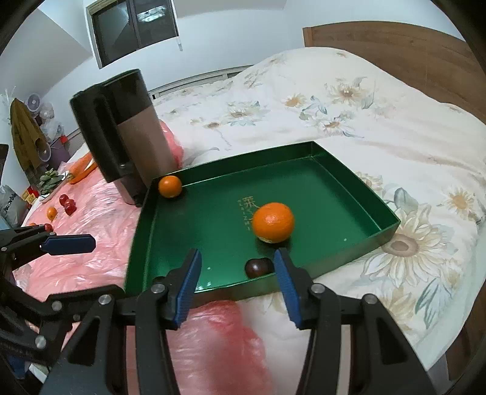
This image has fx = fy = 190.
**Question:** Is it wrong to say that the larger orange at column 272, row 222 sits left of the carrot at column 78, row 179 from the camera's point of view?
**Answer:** yes

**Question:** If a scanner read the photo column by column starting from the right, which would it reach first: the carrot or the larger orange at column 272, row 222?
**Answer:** the larger orange

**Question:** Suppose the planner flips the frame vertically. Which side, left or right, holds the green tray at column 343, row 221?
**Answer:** right

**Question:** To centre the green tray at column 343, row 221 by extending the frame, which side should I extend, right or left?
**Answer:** right

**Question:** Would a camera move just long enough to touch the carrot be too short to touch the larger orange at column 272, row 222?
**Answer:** no

